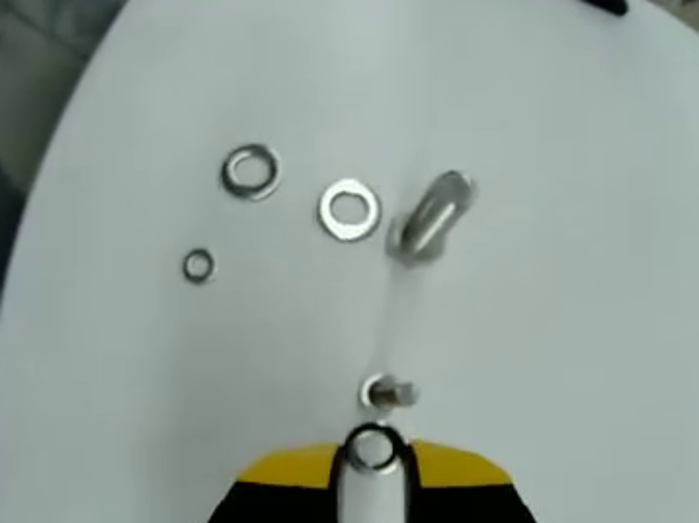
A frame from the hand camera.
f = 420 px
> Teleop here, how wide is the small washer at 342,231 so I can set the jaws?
3.5 cm
